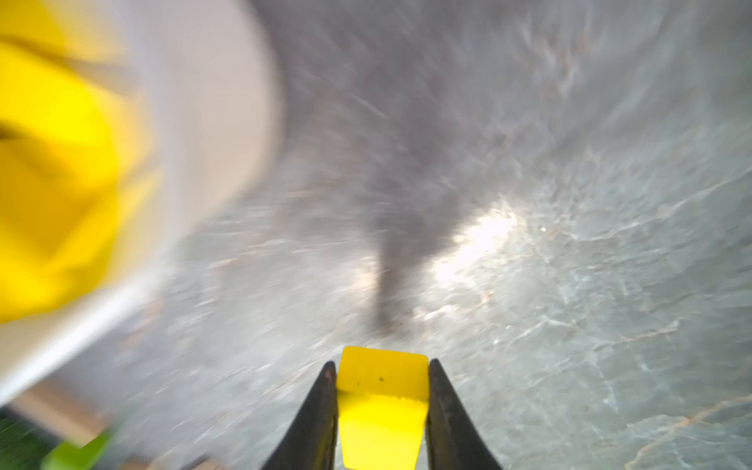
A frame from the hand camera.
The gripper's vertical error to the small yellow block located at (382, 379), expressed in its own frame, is 12 mm up.
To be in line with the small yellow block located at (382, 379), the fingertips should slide 1 mm right.
